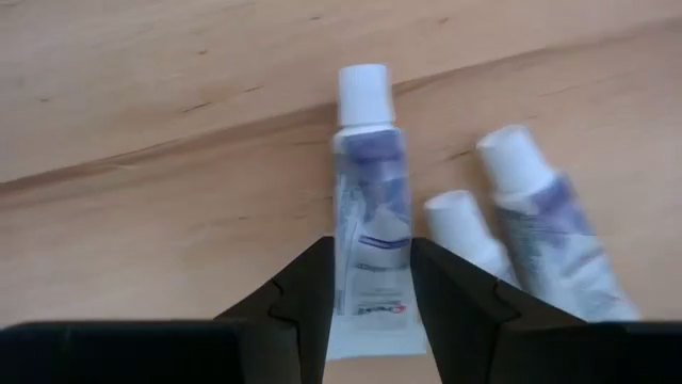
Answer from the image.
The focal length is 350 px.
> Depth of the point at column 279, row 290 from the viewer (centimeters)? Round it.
about 7 centimetres
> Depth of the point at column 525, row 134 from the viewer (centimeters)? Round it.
about 11 centimetres
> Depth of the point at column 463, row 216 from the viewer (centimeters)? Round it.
about 11 centimetres
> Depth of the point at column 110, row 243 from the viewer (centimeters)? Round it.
about 12 centimetres
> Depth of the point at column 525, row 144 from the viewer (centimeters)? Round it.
about 11 centimetres
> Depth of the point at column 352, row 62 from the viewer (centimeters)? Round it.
about 12 centimetres
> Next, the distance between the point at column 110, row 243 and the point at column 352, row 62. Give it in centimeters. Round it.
about 11 centimetres
